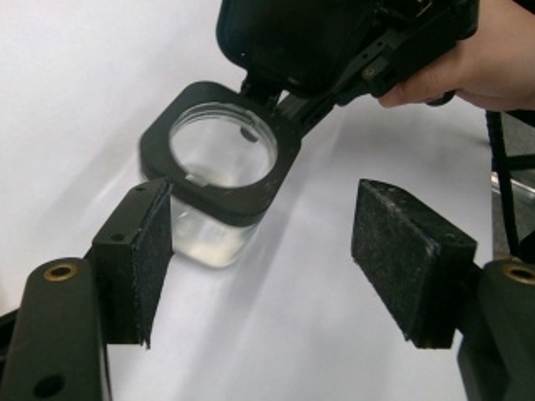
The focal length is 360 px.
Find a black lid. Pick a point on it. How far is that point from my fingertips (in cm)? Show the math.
Where the fingertips would meet: at (259, 207), depth ≈ 11.2 cm
Black lid: at (293, 39), depth ≈ 17.4 cm
Forward = object depth − fingertip depth = 17.4 − 11.2 = 6.2 cm
Right of the fingertips ≈ 2.2 cm
Down from the fingertips ≈ -8.0 cm
Distance = √(forward² + right² + down²) = √(6.2² + 2.2² + (-8.0)²) = 10.4 cm
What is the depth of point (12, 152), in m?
0.255
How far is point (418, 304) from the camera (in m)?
0.076
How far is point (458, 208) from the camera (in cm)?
31.0
